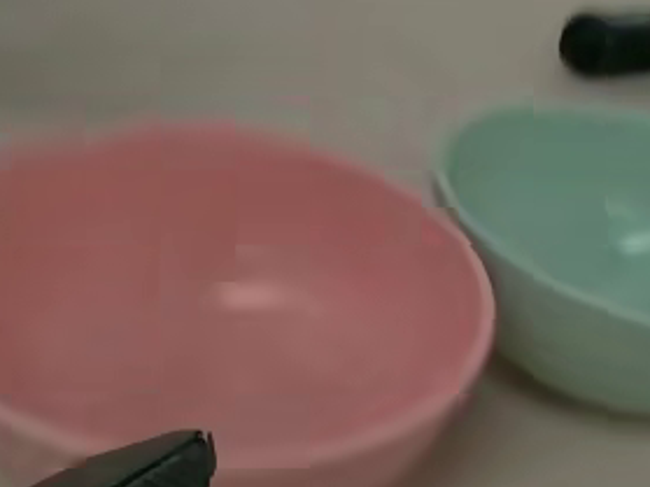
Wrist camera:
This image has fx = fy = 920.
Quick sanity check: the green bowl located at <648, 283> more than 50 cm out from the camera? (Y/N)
N
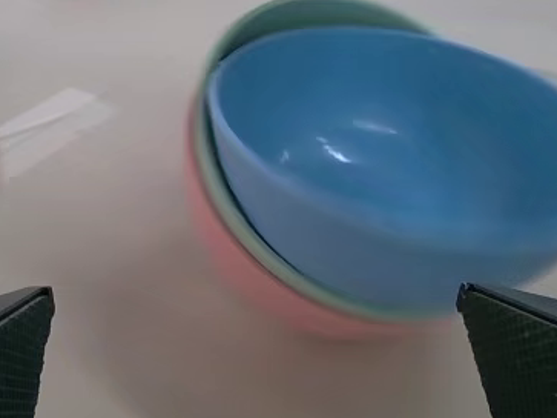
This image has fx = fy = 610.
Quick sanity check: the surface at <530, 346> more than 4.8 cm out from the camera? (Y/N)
Y
